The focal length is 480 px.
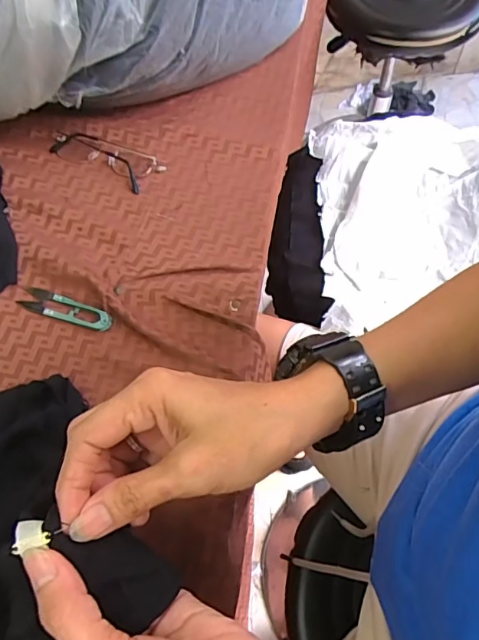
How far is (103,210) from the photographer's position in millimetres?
538

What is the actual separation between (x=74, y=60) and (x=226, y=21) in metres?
0.173

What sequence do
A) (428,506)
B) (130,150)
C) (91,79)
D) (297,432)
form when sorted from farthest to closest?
(130,150) → (91,79) → (428,506) → (297,432)

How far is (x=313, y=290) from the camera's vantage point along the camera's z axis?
0.627 m

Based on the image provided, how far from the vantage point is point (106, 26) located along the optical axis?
1.417 feet

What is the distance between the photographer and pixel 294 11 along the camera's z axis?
0.616 m

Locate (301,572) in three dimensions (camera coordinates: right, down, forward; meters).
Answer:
(0.068, 0.277, 0.519)

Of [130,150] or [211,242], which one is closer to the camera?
[211,242]

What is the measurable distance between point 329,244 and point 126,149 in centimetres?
29.2

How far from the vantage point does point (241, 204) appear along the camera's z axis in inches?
20.98

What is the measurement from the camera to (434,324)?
29.7cm

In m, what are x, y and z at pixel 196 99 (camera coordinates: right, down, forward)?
(-0.053, -0.275, 0.604)

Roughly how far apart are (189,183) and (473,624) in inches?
18.70

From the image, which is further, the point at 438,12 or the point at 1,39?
the point at 438,12

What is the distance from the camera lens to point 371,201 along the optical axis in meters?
0.661

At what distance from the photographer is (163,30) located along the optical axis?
470 mm

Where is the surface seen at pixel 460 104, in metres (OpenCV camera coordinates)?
(0.664, -0.644, 1.435)

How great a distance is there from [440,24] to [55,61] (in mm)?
731

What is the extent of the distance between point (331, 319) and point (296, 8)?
402 mm

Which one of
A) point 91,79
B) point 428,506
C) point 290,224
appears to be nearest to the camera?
point 428,506

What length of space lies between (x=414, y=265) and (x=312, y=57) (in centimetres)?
58.3

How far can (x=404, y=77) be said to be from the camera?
1.440 meters

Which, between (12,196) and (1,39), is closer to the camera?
(1,39)
